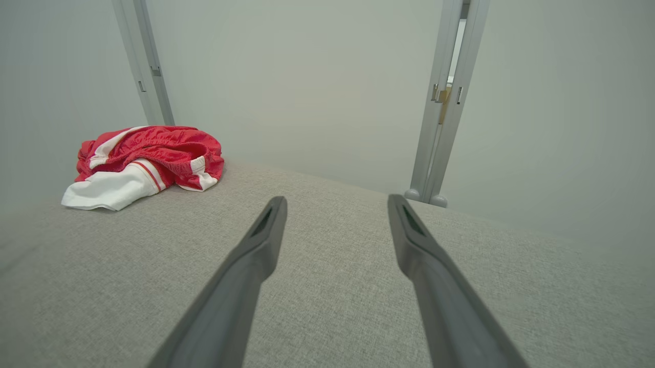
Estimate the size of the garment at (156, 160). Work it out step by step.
True size ≈ 22.7 cm
Edge pixels: (75, 179), (220, 147)
Apparent size = √((220 - 75)² + (179 - 147)²) = 148 px
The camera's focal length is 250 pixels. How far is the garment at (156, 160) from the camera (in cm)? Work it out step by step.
Depth = focal length · true size / apparent size = 250 · 22.7 / 148 = 38.3 cm
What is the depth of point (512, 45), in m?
0.460
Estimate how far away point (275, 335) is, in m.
0.186
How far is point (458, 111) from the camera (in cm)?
54.9
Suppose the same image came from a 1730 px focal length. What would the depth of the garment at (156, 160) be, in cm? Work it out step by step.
Depth = focal length · true size / apparent size = 1730 · 22.7 / 148 = 265.3 cm
